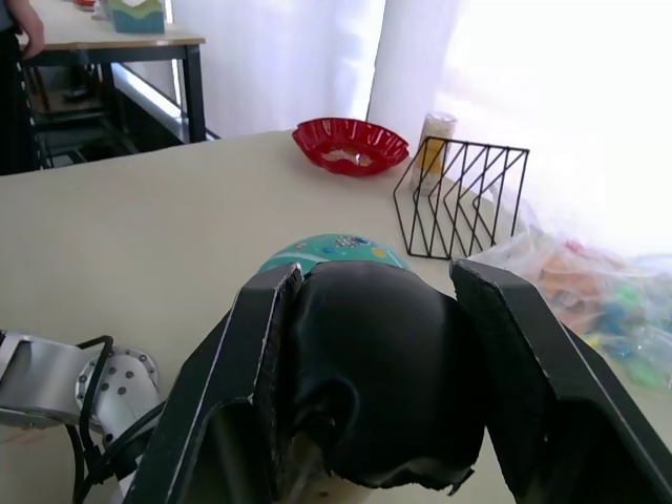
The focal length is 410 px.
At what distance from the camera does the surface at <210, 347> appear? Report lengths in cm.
6.5cm
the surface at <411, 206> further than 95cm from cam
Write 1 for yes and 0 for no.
0
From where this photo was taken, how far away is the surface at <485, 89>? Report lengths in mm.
847mm
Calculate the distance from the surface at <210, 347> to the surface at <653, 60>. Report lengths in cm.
81.0cm
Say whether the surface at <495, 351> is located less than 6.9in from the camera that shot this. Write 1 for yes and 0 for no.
1
